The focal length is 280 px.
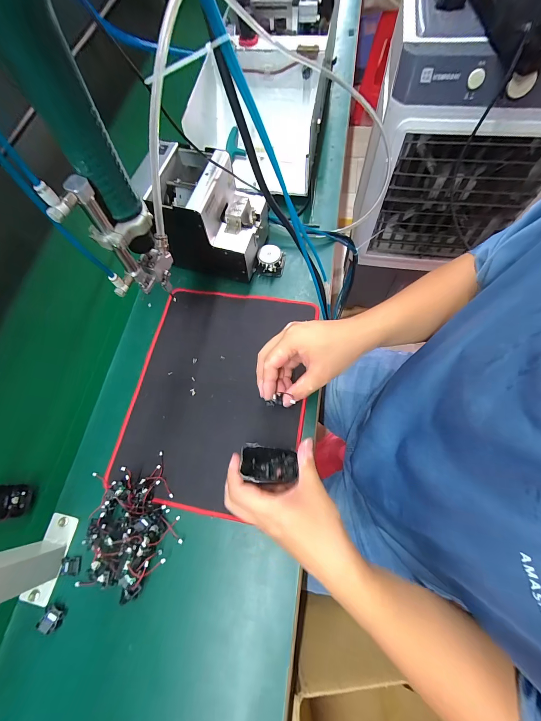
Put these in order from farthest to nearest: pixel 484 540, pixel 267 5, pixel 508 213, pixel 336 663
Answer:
pixel 508 213, pixel 267 5, pixel 336 663, pixel 484 540

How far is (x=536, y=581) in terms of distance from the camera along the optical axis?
18.7cm

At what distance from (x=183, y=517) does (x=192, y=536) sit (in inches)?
1.05

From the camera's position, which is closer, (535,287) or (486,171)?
(535,287)

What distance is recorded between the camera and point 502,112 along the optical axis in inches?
20.53

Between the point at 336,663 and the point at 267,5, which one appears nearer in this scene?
the point at 336,663

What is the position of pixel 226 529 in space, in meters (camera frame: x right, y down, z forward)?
(-0.058, 0.225, 0.378)

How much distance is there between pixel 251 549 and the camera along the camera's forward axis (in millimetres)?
371

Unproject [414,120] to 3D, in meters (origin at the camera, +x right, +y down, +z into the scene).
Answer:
(0.287, -0.477, 0.564)

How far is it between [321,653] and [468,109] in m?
0.97

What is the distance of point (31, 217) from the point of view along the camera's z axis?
16.66 inches

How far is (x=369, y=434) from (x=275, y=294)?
0.28 m

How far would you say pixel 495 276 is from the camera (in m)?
0.29

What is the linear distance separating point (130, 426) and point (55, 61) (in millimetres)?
387

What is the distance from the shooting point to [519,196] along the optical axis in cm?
66.5

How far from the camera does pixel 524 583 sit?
0.641 ft

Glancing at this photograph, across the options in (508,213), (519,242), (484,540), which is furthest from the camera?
(508,213)

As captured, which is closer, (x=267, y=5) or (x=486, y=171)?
(x=267, y=5)

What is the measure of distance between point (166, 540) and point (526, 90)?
922mm

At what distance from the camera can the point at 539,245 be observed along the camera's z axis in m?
0.25

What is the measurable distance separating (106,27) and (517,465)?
677 millimetres

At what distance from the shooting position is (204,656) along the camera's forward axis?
33.1 cm

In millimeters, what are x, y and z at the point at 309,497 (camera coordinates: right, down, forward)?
(44, 152, 315)
